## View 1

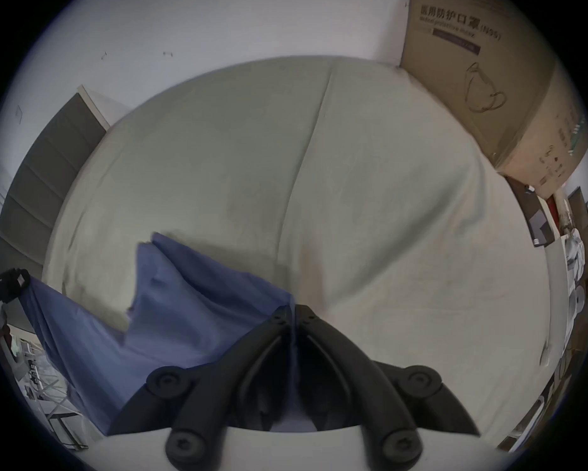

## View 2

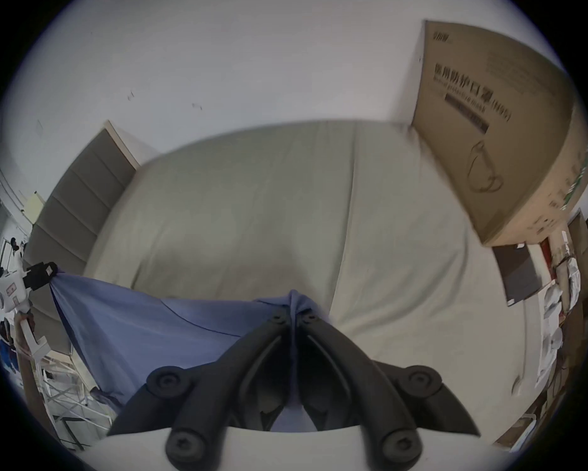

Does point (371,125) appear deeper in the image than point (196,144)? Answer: No
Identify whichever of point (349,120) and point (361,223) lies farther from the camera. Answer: Point (349,120)
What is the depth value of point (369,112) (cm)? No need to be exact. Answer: 59 cm
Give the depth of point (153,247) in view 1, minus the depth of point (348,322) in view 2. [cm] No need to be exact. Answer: -12 cm
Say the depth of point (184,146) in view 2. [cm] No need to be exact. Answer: 72 cm
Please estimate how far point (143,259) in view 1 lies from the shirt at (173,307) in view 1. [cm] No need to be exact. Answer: 7 cm
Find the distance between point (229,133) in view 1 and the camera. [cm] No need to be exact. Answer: 23 cm
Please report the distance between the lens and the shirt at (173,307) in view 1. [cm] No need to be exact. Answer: 13 cm
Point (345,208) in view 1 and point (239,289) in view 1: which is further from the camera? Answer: Point (345,208) in view 1
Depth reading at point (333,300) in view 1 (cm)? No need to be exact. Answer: 13 cm
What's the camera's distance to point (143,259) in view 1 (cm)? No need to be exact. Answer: 15 cm
